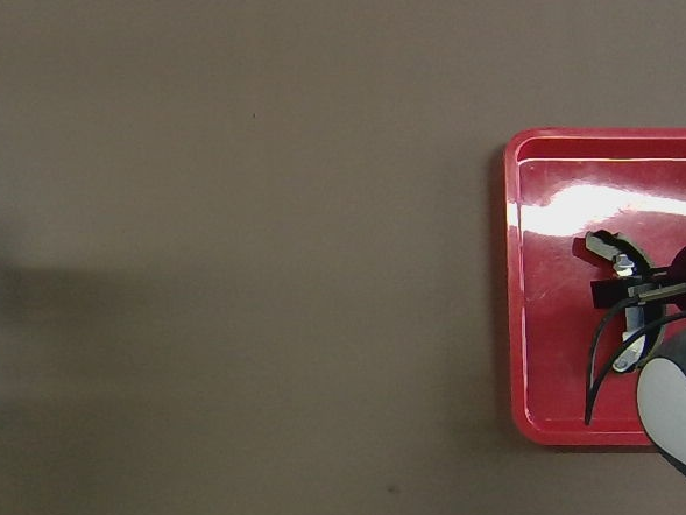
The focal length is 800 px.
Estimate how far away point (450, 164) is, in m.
0.878
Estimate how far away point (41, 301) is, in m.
0.854
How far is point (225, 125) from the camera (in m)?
0.881
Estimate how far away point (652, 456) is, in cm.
83.9
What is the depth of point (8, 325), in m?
0.853
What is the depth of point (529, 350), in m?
0.838
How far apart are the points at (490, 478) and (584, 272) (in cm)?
24.1
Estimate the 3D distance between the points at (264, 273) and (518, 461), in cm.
33.4
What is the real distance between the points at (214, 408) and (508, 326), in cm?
32.0
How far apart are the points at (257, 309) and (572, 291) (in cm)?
33.7
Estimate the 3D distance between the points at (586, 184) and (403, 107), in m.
0.217
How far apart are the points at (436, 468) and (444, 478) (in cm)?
1.3
